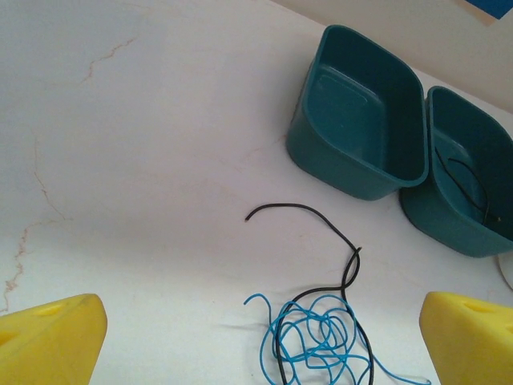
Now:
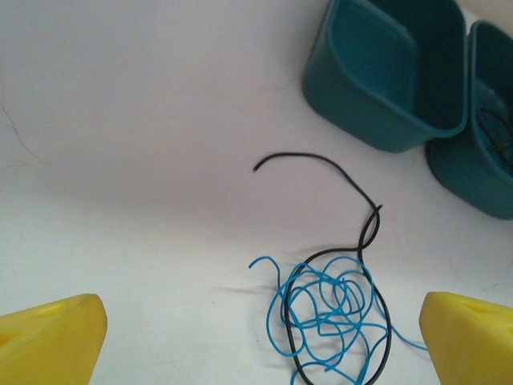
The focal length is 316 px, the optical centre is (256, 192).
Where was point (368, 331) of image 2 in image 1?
[353, 364]
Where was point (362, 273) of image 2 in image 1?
[345, 310]
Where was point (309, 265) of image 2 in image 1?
[297, 303]
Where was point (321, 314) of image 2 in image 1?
[308, 348]
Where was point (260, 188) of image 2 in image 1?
[252, 235]
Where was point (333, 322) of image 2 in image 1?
[319, 355]
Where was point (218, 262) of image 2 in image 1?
[215, 302]
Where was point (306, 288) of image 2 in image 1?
[295, 324]
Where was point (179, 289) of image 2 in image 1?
[182, 327]
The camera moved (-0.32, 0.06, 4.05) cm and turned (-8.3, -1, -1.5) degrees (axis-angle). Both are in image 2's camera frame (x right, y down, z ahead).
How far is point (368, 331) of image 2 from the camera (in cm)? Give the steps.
Same point in image 1: (353, 364)
Lens distortion: small
Corrected for the turn = (353, 364) rotated by (8.3, 1, 1.5) degrees = (349, 312)
Parallax in x = 349 - 368 = -19 px
Pixels from centre = 349 - 256 = 93 px
Depth = (focal length · move right - pixels from centre · move ahead) / parallax = (316 · (-0.32) - 93 · 4.05) / (-19) = (-101.12 - 376.65) / (-19) = -477.77 / (-19) = 25.1 cm
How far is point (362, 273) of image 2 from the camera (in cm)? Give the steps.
Same point in image 1: (345, 310)
Lens distortion: small
Corrected for the turn = (345, 310) rotated by (8.3, 1, 1.5) degrees = (345, 263)
Parallax in x = 345 - 362 = -17 px
Pixels from centre = 345 - 256 = 89 px
Depth = (focal length · move right - pixels from centre · move ahead) / parallax = (316 · (-0.32) - 89 · 4.05) / (-17) = (-101.12 - 360.45) / (-17) = -461.57 / (-17) = 27.2 cm
